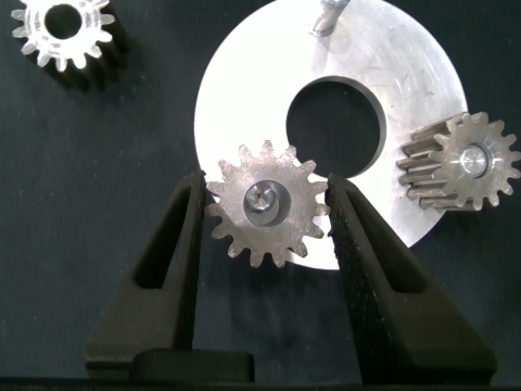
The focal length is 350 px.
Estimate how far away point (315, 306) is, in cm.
17.9
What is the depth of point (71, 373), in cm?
16.7
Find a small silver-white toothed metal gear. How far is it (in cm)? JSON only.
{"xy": [458, 167], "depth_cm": 15.3}
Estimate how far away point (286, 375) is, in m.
0.18
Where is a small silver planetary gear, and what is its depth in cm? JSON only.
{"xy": [75, 33], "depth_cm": 15.6}
